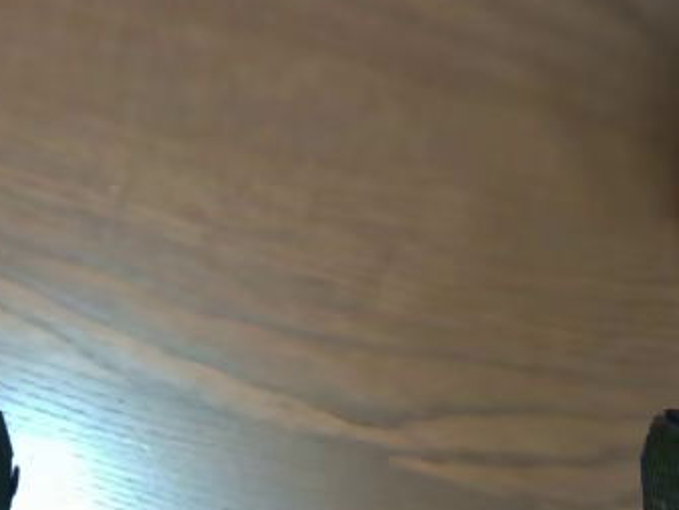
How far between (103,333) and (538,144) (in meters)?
0.244

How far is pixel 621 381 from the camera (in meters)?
0.334

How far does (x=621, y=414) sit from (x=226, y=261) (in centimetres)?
21.3

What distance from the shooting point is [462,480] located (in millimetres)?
333

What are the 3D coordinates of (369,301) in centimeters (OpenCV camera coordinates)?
(1.5, 2.3, 33.5)

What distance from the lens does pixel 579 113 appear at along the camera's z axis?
336 millimetres

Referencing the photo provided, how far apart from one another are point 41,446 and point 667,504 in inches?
12.61

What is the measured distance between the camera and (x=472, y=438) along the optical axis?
13.13 inches

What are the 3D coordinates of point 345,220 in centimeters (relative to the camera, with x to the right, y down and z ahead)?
(0.3, -1.8, 33.5)

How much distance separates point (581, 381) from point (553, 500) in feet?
0.198

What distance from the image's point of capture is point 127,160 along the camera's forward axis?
0.336 metres

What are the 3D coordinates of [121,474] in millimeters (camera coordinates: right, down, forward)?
(-111, 111, 334)

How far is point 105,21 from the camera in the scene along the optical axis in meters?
0.337

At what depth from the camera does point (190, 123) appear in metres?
0.336

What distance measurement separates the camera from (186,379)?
0.334 m

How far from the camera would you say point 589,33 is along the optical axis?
0.336 metres

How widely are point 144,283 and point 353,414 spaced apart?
12.6 cm

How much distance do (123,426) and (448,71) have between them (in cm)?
24.7
